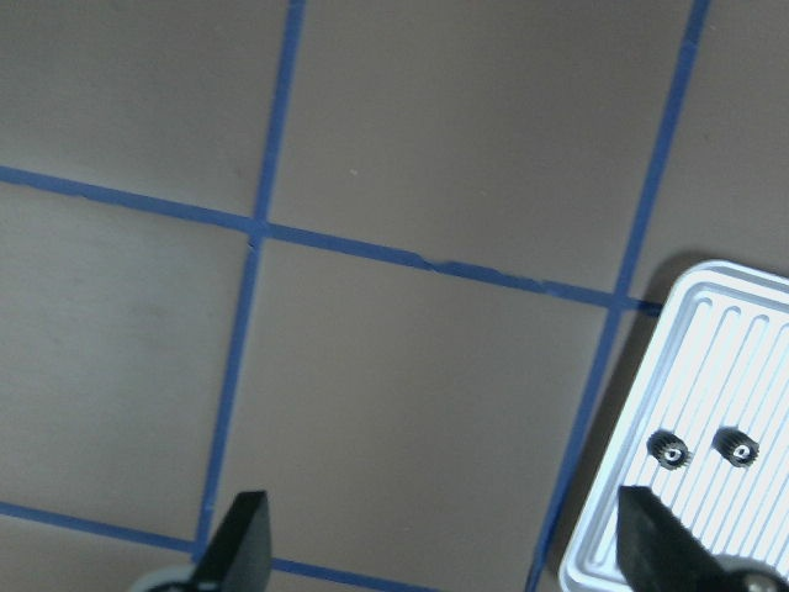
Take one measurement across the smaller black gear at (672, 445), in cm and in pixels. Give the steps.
Physical size: about 2.1 cm
Edge pixels: (658, 460), (680, 438)
Size in pixels = sqrt((680 - 658)^2 + (460 - 438)^2) = 31 px
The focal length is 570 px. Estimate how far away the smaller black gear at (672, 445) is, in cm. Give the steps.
Distance from the camera = focal length * physical size / size in pixels = 570 * 2.1 / 31 = 38.6 cm
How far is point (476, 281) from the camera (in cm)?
37.5
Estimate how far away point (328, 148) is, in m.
0.361
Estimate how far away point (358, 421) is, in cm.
39.6
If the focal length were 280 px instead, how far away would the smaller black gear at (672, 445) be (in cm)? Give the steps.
Distance from the camera = focal length * physical size / size in pixels = 280 * 2.1 / 31 = 19.0 cm
